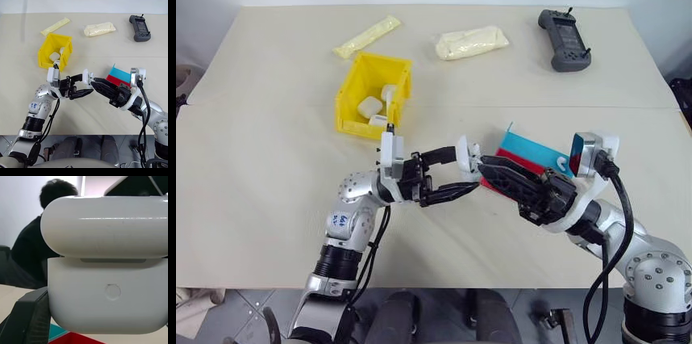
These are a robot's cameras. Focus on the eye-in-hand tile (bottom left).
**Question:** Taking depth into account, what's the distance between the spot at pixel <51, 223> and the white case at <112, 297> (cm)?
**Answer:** ~3.5 centimeters

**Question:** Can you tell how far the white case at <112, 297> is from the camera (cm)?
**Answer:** ~8.6 centimeters

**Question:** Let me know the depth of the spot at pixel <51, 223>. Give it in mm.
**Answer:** ~80 millimeters

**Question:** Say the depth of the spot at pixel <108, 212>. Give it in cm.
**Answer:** ~7.8 centimeters

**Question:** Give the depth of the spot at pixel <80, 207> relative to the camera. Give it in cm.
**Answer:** ~7.9 centimeters

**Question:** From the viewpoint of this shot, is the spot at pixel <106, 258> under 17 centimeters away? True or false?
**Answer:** true

